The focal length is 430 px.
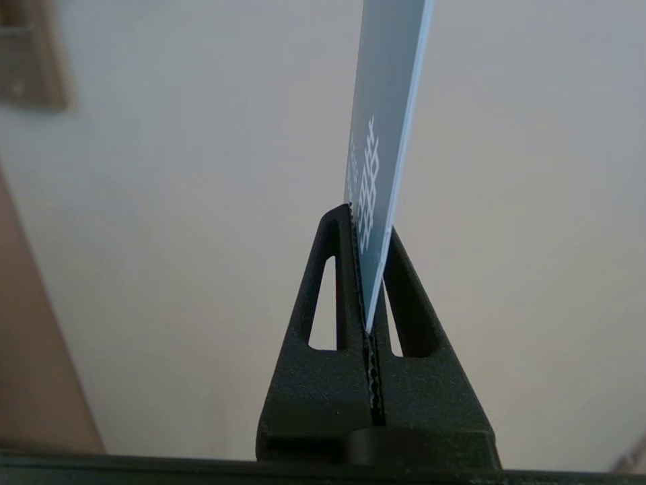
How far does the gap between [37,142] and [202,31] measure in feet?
0.781

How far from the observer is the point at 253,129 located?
0.443 m

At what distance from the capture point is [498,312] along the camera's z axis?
0.550m

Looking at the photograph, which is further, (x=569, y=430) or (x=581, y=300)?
(x=569, y=430)

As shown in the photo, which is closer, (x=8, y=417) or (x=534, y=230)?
(x=534, y=230)

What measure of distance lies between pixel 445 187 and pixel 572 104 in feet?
0.448

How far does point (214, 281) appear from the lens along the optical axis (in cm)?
56.1

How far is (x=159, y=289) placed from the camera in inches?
22.72

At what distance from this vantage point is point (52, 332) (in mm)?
723

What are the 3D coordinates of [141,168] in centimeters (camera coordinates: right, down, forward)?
(-20.3, -8.3, 47.9)

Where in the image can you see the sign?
(385, 114)

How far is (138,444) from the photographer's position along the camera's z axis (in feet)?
2.631

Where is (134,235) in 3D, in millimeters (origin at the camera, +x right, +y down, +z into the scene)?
(-235, -9, 531)

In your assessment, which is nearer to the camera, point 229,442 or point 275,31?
point 275,31

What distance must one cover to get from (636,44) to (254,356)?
565mm

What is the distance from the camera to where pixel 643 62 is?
1.245 feet

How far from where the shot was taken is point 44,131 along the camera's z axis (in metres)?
0.464

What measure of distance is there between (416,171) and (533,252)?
172 millimetres
